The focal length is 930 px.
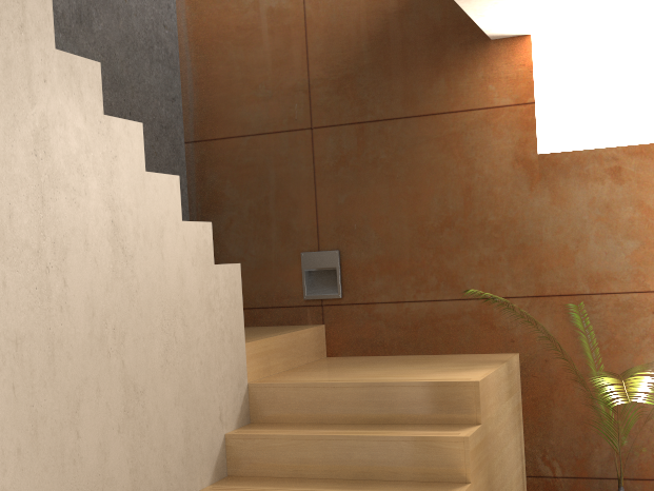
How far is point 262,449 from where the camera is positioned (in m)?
3.88

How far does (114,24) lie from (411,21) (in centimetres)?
153

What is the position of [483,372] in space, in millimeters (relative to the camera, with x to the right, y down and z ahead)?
(686, 555, 4065)

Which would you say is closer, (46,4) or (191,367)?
(46,4)

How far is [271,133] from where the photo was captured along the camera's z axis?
206 inches

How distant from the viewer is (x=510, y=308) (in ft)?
14.3

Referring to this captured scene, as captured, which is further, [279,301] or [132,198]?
[279,301]

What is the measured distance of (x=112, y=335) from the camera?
322 centimetres

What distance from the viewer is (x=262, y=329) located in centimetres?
504

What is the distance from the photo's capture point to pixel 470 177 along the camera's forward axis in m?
4.83

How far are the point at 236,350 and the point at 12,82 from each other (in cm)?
168

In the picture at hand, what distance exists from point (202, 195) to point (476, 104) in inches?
64.7

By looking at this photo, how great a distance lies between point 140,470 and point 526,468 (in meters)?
2.22

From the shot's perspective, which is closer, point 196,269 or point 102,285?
point 102,285

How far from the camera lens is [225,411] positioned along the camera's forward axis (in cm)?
397

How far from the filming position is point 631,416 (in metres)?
4.12

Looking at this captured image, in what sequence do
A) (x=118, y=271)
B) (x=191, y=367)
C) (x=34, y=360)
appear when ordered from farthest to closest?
(x=191, y=367), (x=118, y=271), (x=34, y=360)

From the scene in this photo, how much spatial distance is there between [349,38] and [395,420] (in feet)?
7.13

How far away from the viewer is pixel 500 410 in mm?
4202

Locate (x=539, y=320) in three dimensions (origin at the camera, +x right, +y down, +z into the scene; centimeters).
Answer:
(107, 38, 470)

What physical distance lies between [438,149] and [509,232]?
570mm

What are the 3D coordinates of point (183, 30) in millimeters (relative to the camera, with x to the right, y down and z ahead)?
(-823, -1236, 5417)

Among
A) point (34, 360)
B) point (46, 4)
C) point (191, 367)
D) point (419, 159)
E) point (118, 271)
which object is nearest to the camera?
point (34, 360)
